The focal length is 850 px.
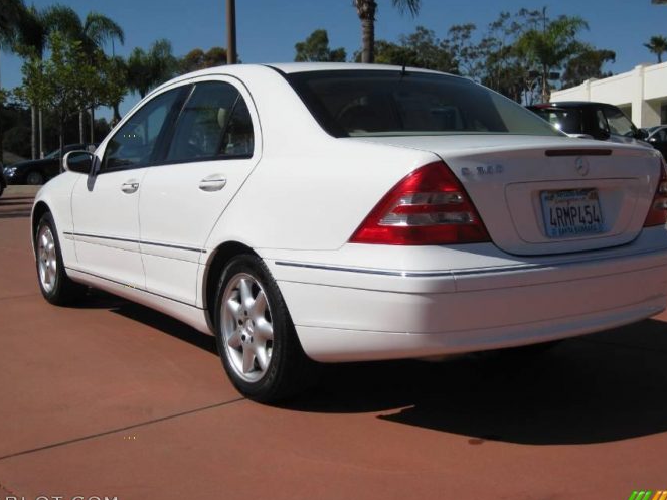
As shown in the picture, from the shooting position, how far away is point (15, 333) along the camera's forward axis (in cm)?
552

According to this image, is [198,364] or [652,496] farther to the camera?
[198,364]

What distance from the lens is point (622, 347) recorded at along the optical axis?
5.03m

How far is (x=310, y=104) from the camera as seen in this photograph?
396cm

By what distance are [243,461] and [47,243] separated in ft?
12.0

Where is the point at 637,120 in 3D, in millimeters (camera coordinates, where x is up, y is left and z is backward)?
(7095, -16602, -46430)

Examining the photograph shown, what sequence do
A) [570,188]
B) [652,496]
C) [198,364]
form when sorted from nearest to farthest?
[652,496] < [570,188] < [198,364]

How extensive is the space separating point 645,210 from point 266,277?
178 cm

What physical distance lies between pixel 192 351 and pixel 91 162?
5.09ft

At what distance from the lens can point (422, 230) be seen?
328cm

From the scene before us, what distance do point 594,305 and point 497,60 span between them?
5380 cm

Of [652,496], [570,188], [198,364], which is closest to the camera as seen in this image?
[652,496]

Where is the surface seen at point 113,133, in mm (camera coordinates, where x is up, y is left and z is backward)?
(778, 1468, -5629)

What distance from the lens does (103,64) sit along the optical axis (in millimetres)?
39562

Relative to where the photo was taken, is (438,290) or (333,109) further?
(333,109)

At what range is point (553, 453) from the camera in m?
3.40

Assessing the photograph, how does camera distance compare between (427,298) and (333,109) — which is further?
(333,109)

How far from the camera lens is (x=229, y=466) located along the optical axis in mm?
3292

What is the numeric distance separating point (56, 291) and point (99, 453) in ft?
10.2

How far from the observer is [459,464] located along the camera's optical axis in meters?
3.30

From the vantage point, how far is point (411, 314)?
3.23 metres

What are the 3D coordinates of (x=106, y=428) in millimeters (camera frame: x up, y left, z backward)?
(-781, 998, -3729)

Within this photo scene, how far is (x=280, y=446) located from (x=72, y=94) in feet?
114
